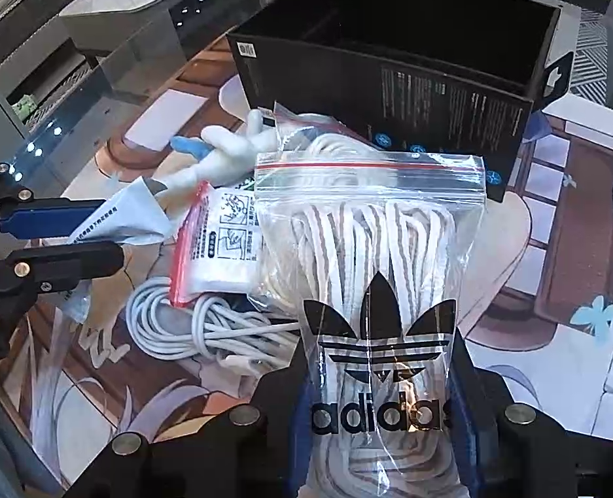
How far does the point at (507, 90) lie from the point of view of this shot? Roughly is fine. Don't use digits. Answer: Ten inches
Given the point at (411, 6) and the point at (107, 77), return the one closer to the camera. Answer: The point at (411, 6)
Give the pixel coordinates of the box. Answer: (400, 63)
